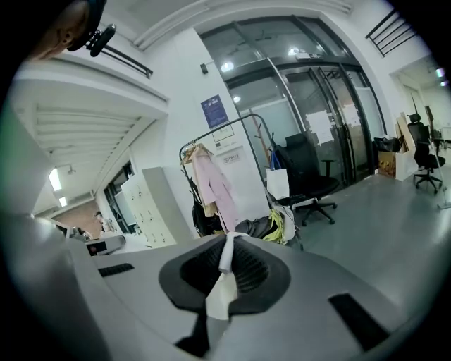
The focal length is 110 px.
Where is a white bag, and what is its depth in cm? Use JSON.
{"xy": [277, 186], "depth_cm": 94.8}
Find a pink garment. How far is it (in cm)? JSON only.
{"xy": [213, 185], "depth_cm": 110.2}
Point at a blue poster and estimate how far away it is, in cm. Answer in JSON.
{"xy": [213, 108], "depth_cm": 138.2}
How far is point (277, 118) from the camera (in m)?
1.569
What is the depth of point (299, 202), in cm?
173.5
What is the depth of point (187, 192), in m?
1.802
